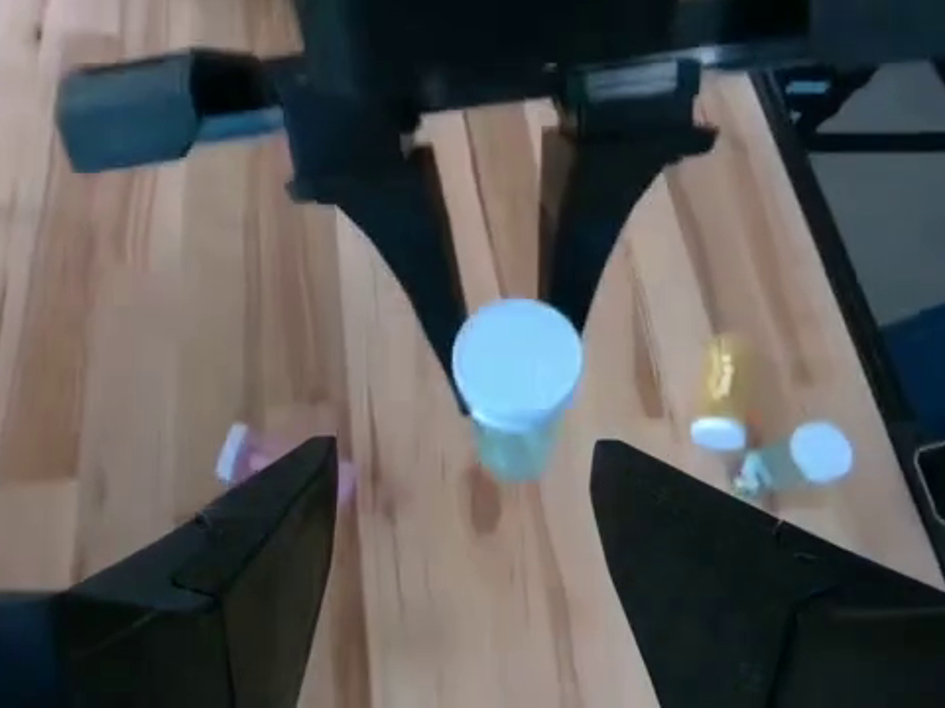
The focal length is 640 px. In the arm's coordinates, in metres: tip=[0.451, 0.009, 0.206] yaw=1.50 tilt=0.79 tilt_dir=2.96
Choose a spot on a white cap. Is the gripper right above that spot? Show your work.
White cap: at (518, 343)
Where the gripper would land: (389, 587)
Error right in the image ~ 0.009 m
Error up in the image ~ 0.027 m
Image right, in the arm's axes = (cos(yaw), sin(yaw)) = (cos(1.50), sin(1.50)) = (0.071, 0.997)
Image up, in the arm's axes = (-sin(yaw), cos(yaw)) = (-0.997, 0.071)
Move = error right * image right + error up * image up = 0.009 * (0.071, 0.997) + 0.027 * (-0.997, 0.071) = (-0.026, 0.011) m
Target = tip + move = (0.451, 0.009) + (-0.026, 0.011) = (0.425, 0.020) m
Length of the move = sqrt((-0.026)**2 + 0.011**2) = 0.028 m
Lined up (within 0.02 m)? 0.028 >= 0.02, so no
